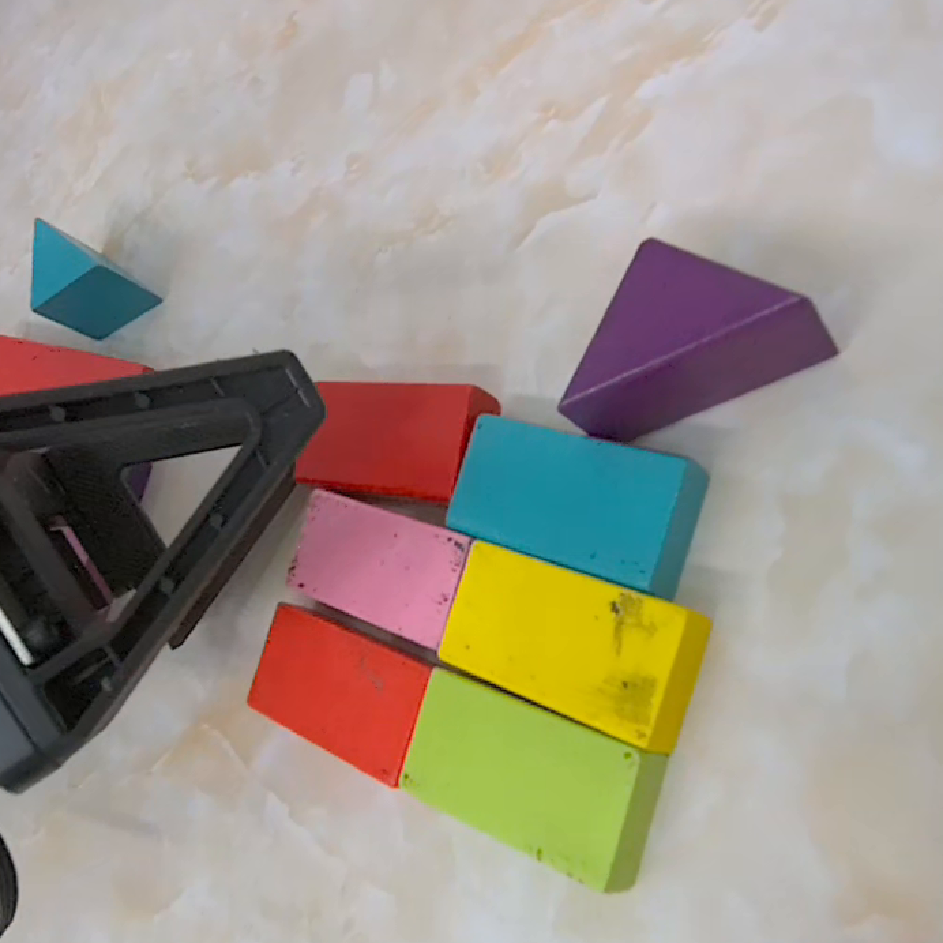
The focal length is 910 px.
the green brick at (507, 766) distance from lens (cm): 21.6
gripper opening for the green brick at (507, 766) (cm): 3.0
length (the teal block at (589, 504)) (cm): 6.1
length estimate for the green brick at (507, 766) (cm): 6.1
